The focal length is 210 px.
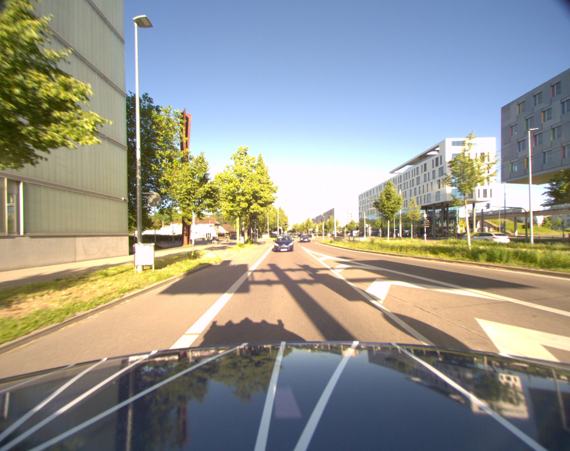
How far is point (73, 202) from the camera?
11112 mm

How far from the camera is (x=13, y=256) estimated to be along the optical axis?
8.40 metres

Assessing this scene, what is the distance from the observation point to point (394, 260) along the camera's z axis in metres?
11.8

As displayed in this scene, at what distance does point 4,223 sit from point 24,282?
3023 millimetres

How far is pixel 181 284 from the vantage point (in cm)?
754

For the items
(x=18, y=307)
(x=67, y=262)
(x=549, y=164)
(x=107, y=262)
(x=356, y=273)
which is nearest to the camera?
(x=18, y=307)

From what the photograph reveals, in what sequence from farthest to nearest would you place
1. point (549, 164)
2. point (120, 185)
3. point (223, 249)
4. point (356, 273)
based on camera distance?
point (549, 164) > point (223, 249) > point (120, 185) > point (356, 273)

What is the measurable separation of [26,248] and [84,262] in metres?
2.70

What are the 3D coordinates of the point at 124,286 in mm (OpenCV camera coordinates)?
(-5183, 1970, 6824)

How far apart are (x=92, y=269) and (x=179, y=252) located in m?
9.15

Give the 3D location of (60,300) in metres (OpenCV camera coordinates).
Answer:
(-5.61, 1.88, 5.25)

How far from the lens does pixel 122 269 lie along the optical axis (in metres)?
9.67

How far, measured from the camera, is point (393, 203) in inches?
845

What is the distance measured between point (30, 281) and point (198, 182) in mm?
8633

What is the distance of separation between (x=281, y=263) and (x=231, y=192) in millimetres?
12449

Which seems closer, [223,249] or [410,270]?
[410,270]

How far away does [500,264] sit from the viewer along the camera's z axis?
8.26m

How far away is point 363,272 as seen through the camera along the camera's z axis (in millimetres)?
8699

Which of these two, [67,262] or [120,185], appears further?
[120,185]

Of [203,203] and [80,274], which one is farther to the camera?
[203,203]

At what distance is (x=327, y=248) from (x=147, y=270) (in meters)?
16.1

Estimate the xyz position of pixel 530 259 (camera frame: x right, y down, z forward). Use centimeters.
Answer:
(942, 130, 822)

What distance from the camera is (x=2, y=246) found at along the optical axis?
8088 mm
